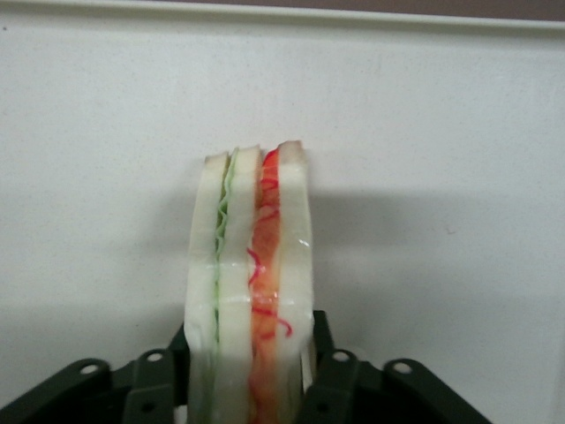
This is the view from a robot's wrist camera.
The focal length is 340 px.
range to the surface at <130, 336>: 18.9 cm
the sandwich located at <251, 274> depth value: 12.7 cm
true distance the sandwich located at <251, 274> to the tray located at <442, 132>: 12.9 cm
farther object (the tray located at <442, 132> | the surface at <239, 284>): the tray located at <442, 132>
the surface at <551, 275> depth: 20.3 cm
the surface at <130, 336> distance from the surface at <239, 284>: 10.3 cm
